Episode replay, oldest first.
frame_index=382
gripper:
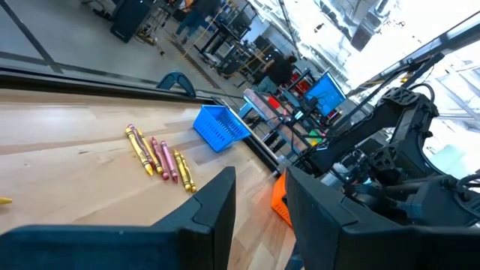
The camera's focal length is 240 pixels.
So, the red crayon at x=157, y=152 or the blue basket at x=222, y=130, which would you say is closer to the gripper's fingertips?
the red crayon

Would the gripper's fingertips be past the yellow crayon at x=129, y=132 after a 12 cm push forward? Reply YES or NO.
NO

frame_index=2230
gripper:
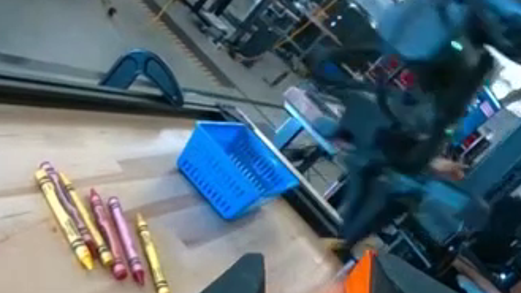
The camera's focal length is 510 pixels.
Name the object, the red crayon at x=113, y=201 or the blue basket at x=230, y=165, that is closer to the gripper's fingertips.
the red crayon

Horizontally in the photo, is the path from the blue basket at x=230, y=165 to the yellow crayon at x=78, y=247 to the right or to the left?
left

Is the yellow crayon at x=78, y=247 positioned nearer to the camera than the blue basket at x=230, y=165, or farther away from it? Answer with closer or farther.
closer

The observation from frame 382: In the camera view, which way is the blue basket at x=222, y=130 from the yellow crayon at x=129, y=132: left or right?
right

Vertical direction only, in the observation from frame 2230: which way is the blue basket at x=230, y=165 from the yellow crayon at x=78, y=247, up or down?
up

